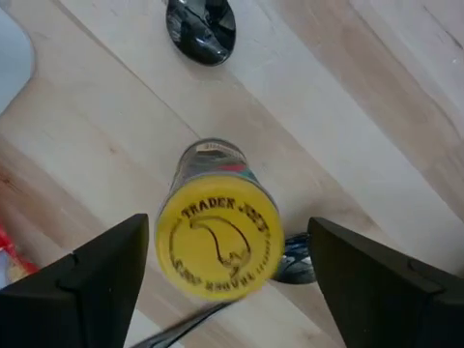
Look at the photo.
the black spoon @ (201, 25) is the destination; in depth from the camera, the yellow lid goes farther
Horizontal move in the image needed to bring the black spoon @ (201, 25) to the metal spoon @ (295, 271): right.
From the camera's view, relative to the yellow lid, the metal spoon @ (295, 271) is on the right.
